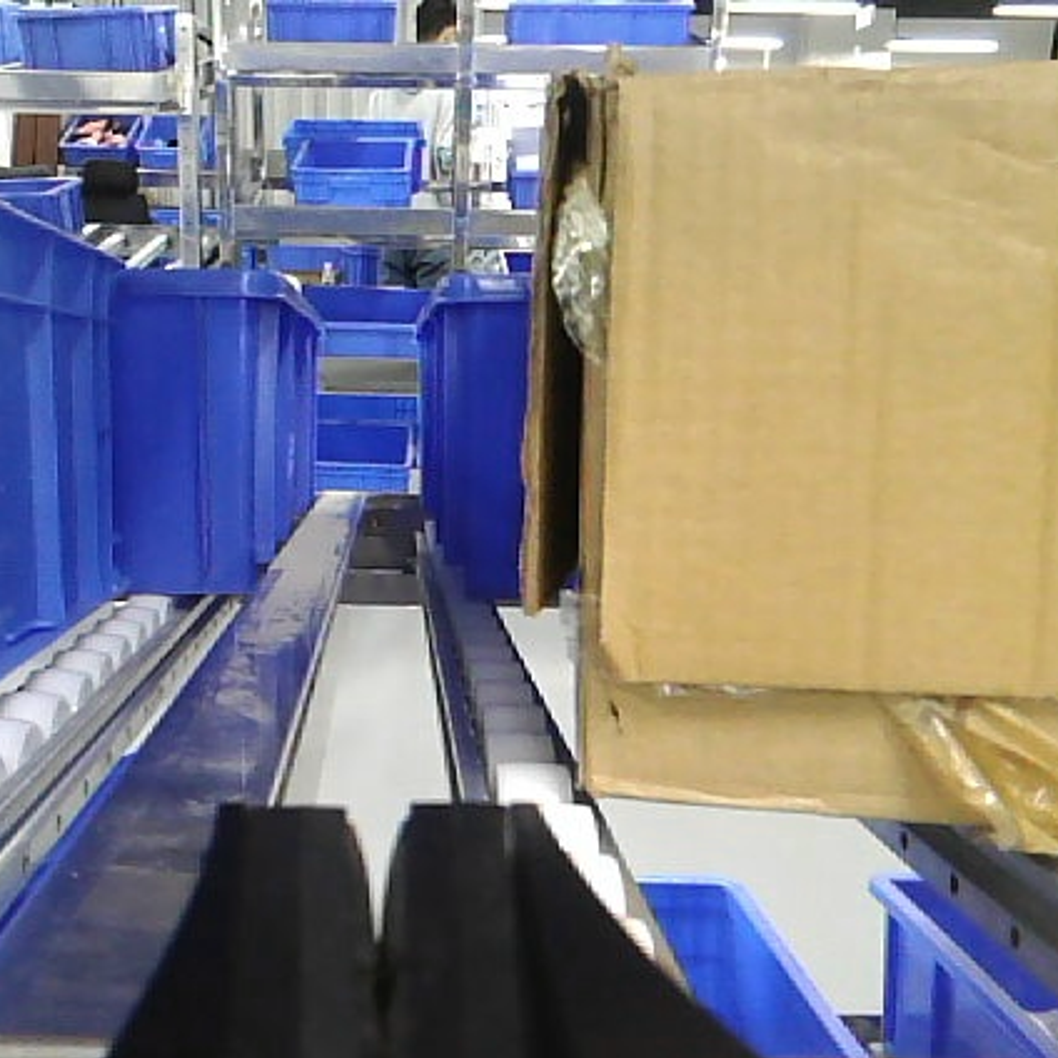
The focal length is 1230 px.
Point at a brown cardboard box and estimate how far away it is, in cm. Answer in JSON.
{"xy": [877, 400], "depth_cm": 33.2}
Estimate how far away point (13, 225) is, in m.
0.455
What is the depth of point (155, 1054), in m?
0.077
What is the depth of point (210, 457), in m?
0.647
